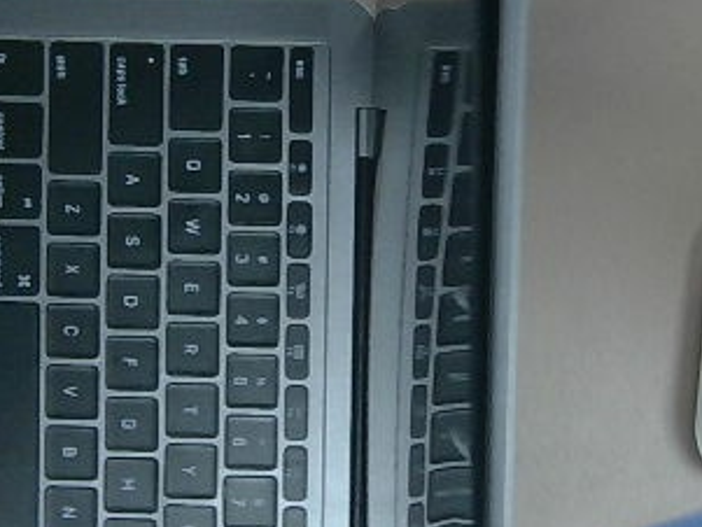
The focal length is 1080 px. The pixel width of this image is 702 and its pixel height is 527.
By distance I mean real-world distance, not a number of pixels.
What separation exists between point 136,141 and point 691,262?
0.245m

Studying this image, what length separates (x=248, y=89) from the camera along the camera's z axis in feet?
1.100

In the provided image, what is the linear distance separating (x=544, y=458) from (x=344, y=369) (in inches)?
5.44

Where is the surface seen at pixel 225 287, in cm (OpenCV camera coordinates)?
(-3.9, 0.8, 33.7)

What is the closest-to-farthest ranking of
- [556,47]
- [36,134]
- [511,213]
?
[511,213]
[36,134]
[556,47]

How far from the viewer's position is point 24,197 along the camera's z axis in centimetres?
33.4

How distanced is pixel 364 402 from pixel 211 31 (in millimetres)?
124

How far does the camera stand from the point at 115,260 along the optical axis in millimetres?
336

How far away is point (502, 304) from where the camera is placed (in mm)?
118

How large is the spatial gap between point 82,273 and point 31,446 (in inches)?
2.15

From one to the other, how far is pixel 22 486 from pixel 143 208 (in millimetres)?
92

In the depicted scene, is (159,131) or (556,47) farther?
(556,47)

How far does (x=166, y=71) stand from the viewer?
335 mm

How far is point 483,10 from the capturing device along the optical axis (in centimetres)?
11.8

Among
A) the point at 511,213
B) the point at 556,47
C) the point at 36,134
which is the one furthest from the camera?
the point at 556,47

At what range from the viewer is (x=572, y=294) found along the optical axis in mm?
441

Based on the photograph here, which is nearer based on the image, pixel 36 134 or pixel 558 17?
pixel 36 134

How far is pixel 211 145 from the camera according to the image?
335 mm

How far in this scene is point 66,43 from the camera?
1.094ft

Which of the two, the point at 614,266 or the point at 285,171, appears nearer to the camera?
the point at 285,171

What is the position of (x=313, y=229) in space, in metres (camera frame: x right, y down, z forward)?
(-0.011, -0.011, 0.337)

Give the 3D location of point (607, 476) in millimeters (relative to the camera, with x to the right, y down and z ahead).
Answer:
(106, 88, 445)
